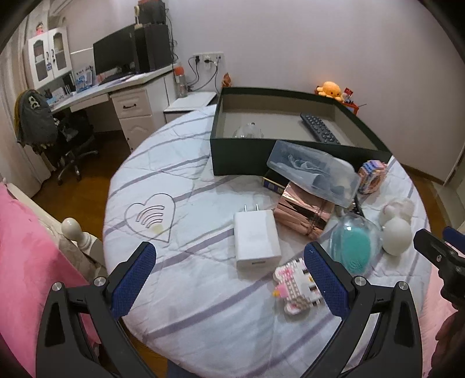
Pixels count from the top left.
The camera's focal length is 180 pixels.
estimated width of the white rectangular plastic charger block @ <255, 233> ... 3.8 centimeters
camera depth of the long black remote control @ <323, 135> ... 27.6 centimeters
nearer item, the shallow dark-rimmed box @ <275, 110> vs the white rectangular plastic charger block @ <255, 233> ... the white rectangular plastic charger block
distance between the white rectangular plastic charger block @ <255, 233> and the long black remote control @ <323, 135> ... 23.3 centimeters
